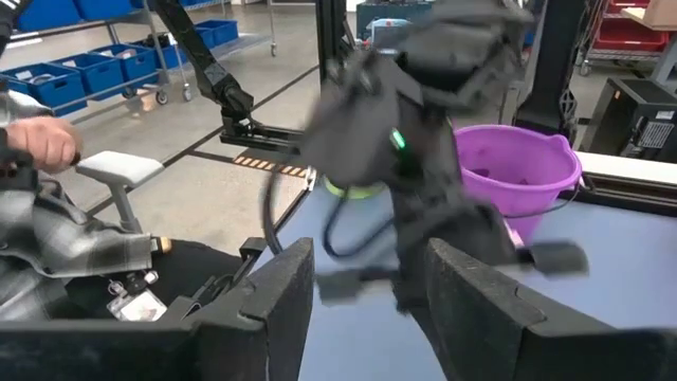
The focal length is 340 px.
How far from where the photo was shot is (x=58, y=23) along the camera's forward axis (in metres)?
2.527

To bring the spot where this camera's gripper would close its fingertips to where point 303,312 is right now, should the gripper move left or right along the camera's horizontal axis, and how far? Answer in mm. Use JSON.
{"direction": "left", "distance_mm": 20}

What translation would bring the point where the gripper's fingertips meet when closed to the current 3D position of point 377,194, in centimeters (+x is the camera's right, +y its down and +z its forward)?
(5.4, -1.5, 49.1)

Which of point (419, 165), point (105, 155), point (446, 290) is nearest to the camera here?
point (446, 290)

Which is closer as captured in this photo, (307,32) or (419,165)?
(419,165)

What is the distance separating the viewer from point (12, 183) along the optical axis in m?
0.611

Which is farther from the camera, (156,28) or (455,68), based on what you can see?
(156,28)

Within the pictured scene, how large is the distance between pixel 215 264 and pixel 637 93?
2.183 metres

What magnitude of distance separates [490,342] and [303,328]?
0.145 feet

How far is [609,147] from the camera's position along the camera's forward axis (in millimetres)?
1913

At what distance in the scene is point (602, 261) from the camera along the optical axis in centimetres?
45.6

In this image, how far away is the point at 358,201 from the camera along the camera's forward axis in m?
0.585

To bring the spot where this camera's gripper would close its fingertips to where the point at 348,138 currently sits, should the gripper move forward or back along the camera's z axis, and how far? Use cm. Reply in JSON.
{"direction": "forward", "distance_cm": 9.1}

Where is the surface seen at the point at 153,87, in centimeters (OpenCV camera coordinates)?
(-180.1, -101.4, 327.7)

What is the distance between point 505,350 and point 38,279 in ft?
2.603

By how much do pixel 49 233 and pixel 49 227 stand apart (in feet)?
0.049

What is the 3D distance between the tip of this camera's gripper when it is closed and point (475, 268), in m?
0.034

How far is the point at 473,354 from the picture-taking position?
77mm

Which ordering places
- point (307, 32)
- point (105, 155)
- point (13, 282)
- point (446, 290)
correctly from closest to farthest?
point (446, 290) < point (13, 282) < point (105, 155) < point (307, 32)

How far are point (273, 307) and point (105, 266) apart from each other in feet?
2.486

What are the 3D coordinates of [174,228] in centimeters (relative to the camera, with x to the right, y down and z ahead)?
(-89.2, 19.1, 182.5)

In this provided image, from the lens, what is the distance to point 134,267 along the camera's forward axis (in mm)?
682

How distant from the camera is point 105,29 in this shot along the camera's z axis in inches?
130.69

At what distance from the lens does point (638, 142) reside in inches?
69.26

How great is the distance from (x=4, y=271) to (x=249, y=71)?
151.86 inches

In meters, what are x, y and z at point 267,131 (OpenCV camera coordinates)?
(-0.164, -0.136, 0.765)

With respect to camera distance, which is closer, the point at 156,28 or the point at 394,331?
the point at 394,331
